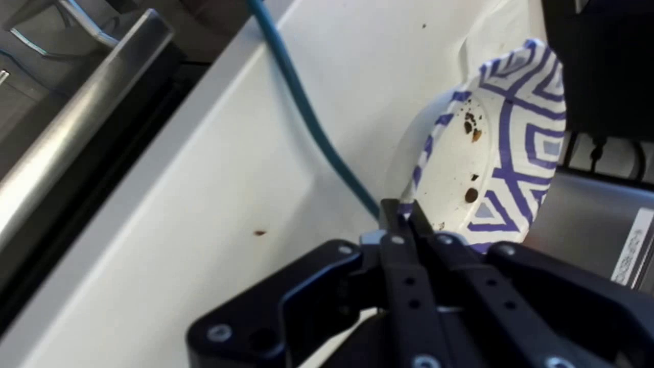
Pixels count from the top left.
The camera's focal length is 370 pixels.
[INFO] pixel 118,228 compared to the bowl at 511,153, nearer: pixel 118,228
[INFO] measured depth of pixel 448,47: 339 mm
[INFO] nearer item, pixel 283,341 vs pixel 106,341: pixel 283,341
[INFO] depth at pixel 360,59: 270 mm
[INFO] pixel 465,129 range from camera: 222 mm
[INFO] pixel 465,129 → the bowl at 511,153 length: 41 mm
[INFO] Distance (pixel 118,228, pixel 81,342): 60 mm
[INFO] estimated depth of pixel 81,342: 190 mm
